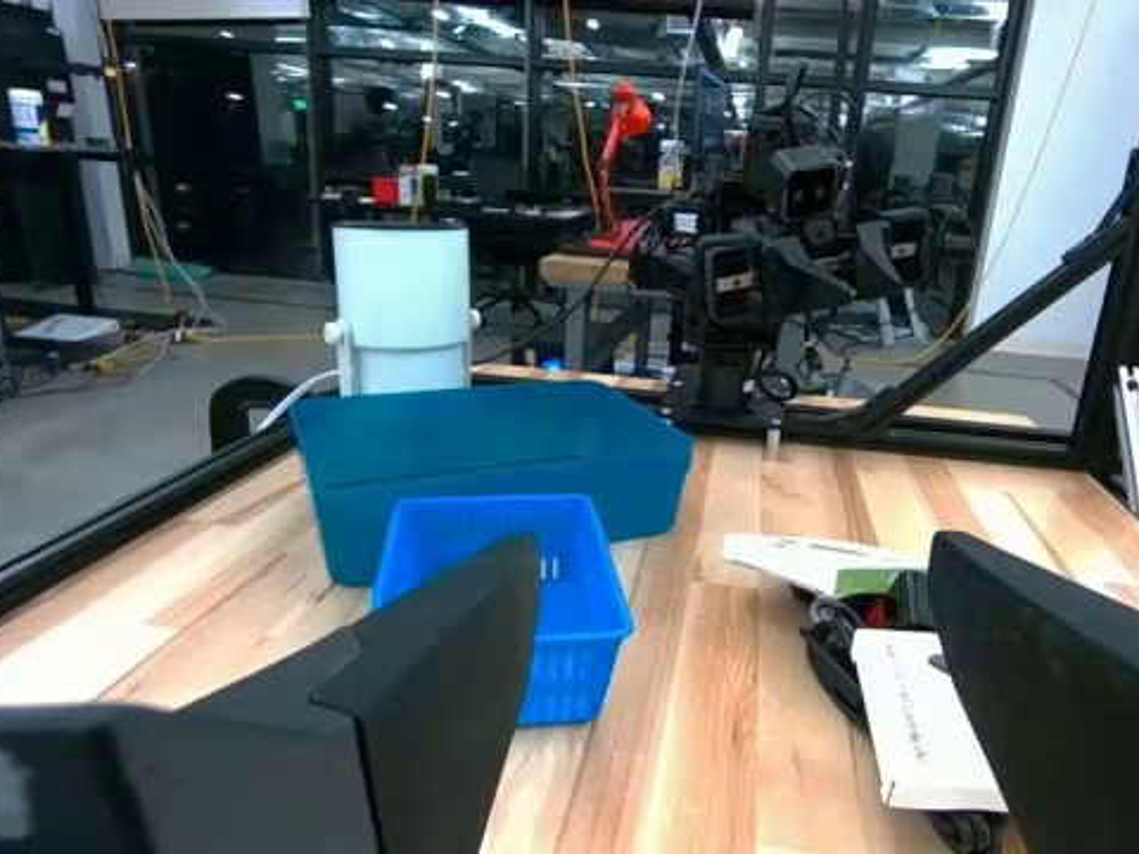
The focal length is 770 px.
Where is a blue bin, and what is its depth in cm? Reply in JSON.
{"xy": [532, 437], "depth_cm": 66.9}
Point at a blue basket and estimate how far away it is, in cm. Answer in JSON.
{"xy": [442, 530], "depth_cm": 45.2}
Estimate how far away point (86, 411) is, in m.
3.10
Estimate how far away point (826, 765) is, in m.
0.35
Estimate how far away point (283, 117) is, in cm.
436.1
